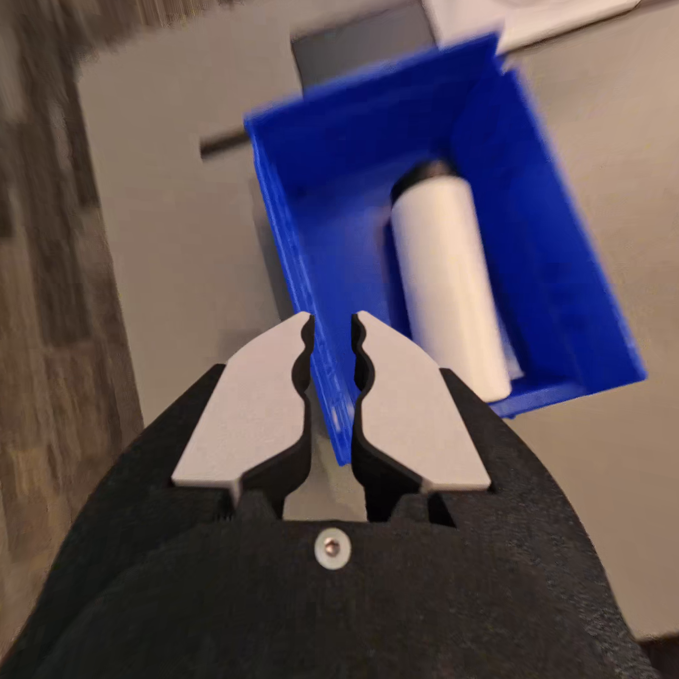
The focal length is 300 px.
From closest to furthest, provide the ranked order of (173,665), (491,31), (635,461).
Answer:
(173,665) < (491,31) < (635,461)

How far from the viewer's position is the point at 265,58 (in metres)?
0.360

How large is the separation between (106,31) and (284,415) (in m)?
2.011

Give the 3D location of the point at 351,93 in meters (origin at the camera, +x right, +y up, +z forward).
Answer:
(0.009, 0.202, 0.248)

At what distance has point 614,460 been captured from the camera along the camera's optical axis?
293 mm

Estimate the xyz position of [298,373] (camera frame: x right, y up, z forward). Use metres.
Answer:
(-0.013, -0.011, 0.095)

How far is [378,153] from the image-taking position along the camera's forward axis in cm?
32.0

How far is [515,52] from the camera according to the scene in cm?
33.7

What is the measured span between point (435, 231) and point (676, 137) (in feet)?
0.973

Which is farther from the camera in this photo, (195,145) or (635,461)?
(195,145)

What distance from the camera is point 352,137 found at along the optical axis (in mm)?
288

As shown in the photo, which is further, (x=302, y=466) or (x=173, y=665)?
(x=302, y=466)

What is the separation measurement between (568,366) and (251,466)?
0.288 meters

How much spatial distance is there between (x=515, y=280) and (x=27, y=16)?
2.288 m

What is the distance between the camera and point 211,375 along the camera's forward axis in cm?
9.0

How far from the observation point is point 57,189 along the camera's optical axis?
3.975 feet

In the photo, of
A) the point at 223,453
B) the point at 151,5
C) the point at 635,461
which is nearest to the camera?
the point at 223,453

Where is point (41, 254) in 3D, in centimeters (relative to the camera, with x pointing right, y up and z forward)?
(-118.6, 33.6, 119.2)

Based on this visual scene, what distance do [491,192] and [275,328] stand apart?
0.914 ft

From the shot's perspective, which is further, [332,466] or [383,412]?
[332,466]

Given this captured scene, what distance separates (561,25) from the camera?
1.081 ft

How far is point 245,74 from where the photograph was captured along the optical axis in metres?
0.361

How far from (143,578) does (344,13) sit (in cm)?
52.6
